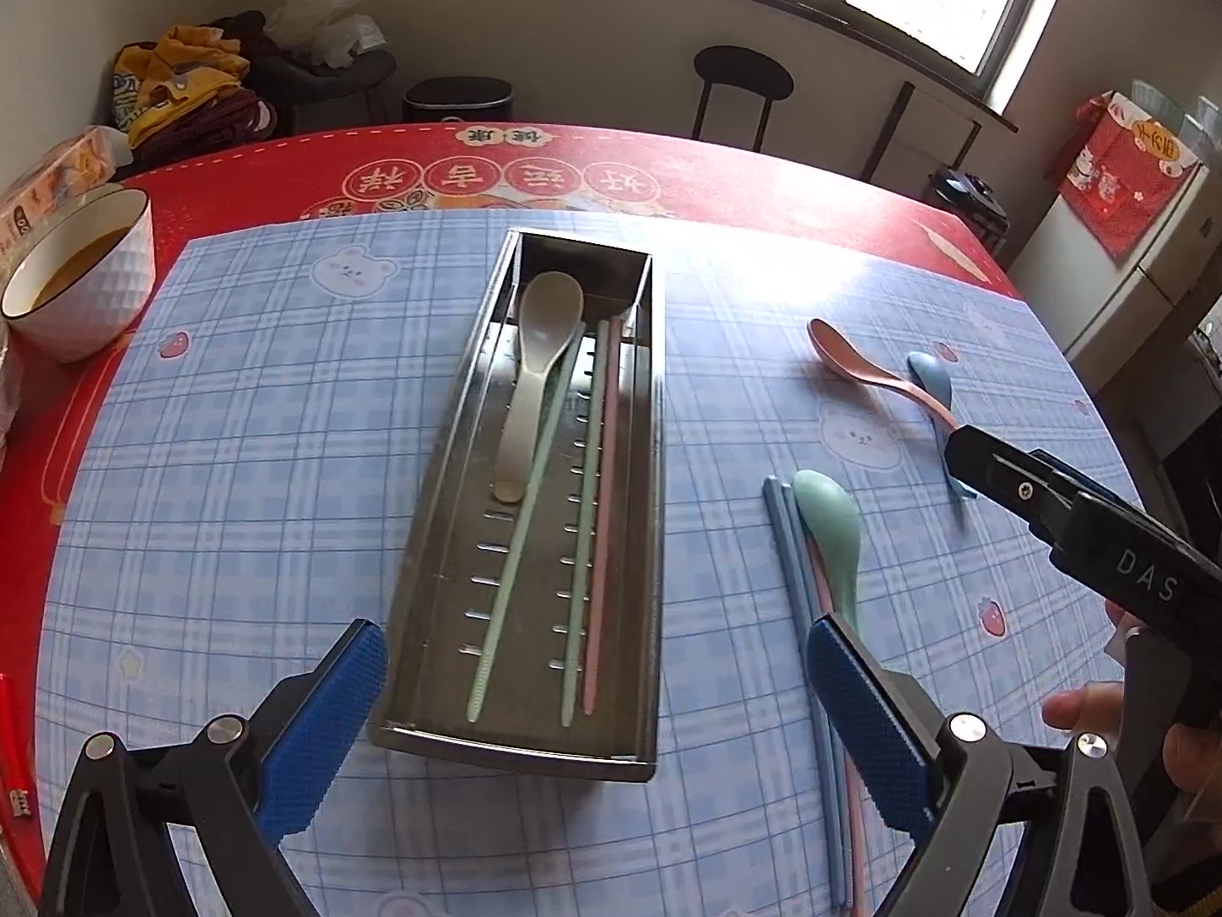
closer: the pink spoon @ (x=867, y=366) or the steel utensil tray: The steel utensil tray
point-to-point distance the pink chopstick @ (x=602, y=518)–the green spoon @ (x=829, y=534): 11.7 cm
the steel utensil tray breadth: 9.6 cm
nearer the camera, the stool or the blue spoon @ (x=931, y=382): The blue spoon
